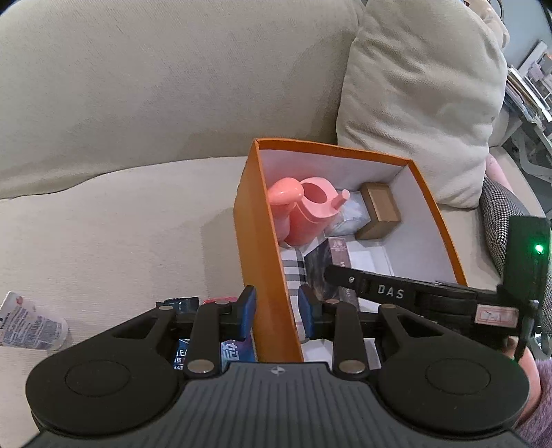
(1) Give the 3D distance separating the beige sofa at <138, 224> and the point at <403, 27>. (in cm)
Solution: 42.8 centimeters
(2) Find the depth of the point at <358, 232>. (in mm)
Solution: 344 millimeters
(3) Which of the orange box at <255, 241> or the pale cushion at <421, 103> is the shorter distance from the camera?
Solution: the orange box
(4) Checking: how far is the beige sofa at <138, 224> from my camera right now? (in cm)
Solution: 27.6 centimeters
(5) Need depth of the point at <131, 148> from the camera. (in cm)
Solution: 31.0 centimeters
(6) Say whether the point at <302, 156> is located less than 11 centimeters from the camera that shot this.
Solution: no
